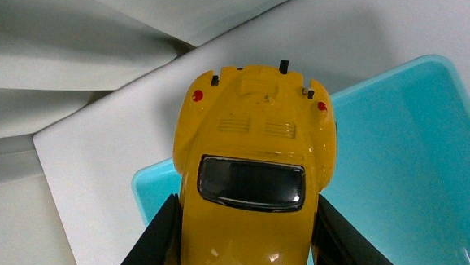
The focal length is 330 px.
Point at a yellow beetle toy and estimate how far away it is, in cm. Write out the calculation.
Location: (252, 199)
Opposite edges: (180, 189), (320, 189)
Size in pixels = 320 - 180 = 140 px
Physical size ≈ 3.6 cm
Depth = focal length × physical size / size in pixels = 330 × 3.6 / 140 = 8.5 cm
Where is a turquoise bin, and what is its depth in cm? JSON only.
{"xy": [389, 165], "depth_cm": 29.2}
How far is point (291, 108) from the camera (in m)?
0.087
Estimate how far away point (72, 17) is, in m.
0.214
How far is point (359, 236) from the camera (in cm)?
7.7
